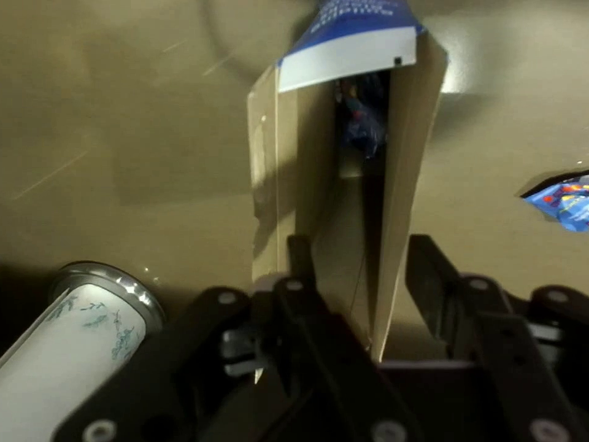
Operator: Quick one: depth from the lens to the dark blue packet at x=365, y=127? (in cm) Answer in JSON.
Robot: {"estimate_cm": 35.8}
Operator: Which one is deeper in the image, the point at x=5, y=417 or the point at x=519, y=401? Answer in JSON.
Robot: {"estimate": "point at x=5, y=417"}
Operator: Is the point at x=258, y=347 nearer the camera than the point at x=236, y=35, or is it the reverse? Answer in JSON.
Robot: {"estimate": "point at x=258, y=347"}
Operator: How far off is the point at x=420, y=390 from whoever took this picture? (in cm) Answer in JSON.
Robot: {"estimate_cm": 9.0}
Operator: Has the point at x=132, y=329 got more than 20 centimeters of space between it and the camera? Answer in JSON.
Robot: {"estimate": true}
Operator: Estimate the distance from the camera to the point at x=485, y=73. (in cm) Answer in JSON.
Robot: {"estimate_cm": 36.9}
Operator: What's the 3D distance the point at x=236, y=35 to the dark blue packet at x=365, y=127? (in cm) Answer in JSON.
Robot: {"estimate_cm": 14.2}
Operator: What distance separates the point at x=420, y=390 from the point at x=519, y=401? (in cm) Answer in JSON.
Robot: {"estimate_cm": 1.9}
